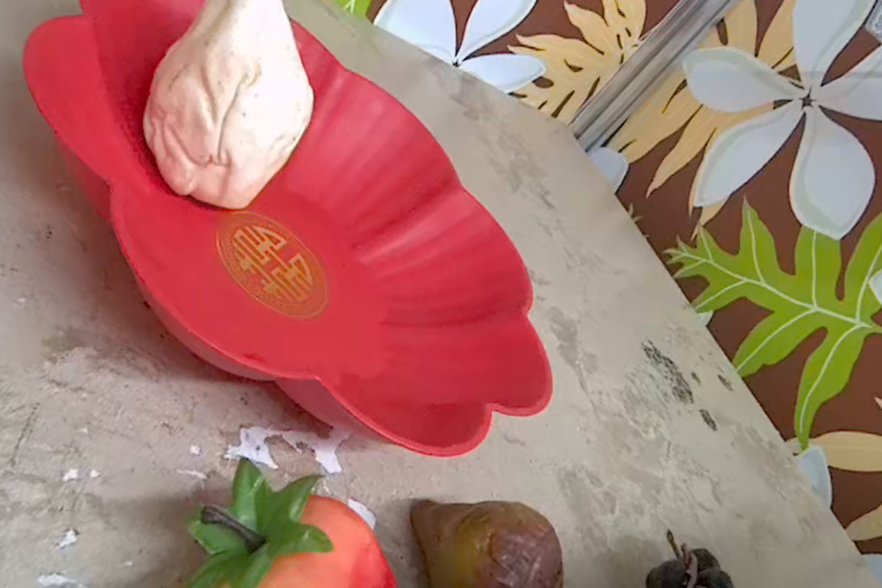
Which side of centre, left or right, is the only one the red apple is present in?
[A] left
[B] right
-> A
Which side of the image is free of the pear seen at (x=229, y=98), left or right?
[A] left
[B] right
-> B
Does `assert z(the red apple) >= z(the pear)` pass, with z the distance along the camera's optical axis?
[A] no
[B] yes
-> A
